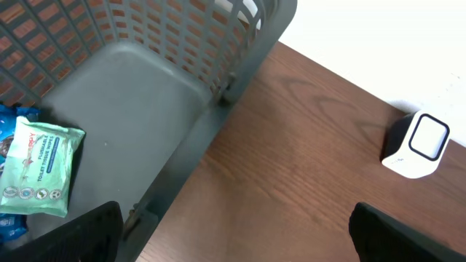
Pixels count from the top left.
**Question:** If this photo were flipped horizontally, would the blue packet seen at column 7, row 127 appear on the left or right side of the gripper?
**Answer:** right

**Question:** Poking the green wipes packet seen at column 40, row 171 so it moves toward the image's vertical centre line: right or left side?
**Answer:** left

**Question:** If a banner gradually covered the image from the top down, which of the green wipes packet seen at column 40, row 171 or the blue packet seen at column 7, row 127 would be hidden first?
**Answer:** the blue packet

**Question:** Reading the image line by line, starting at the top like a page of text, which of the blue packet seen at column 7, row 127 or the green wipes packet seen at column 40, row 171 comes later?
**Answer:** the green wipes packet

